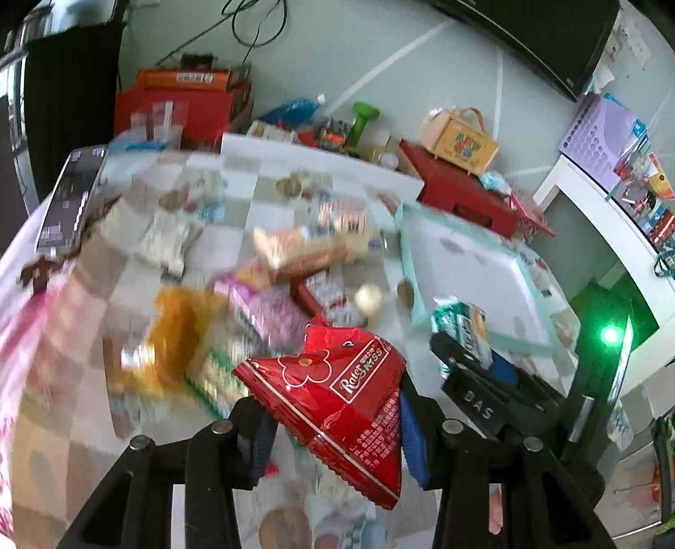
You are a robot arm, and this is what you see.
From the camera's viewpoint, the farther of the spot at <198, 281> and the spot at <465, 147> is the spot at <465, 147>.
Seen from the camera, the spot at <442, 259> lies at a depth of 0.428 meters.
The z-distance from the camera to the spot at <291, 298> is 0.271 meters.
